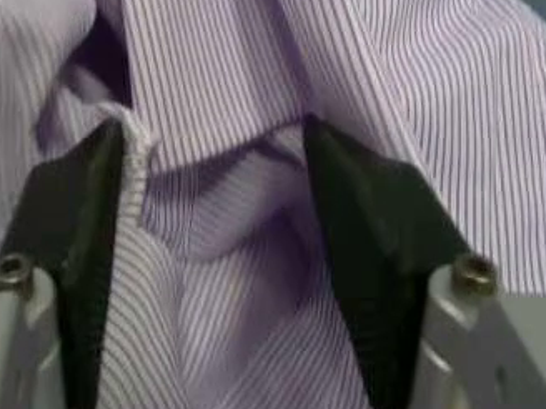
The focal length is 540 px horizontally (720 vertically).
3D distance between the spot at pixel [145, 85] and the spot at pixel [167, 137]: 1.2 cm
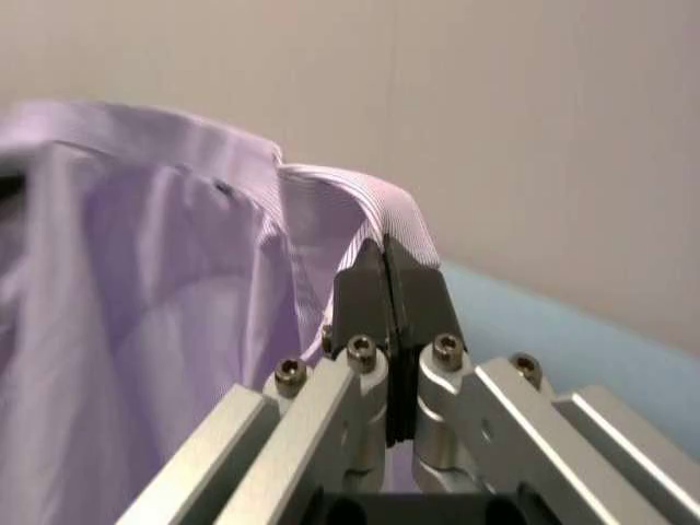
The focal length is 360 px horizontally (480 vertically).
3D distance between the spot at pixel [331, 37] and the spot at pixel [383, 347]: 59.2 cm
